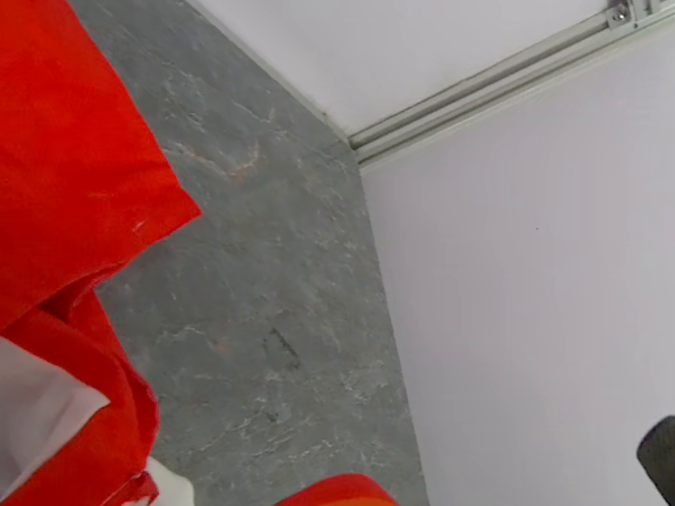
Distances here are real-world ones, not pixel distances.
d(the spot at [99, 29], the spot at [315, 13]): 264 millimetres.
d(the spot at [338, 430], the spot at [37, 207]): 309 millimetres.
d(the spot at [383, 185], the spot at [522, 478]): 403 millimetres.
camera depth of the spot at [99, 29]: 526 millimetres.
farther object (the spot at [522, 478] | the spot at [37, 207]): The spot at [522, 478].
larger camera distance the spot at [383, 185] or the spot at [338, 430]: The spot at [383, 185].
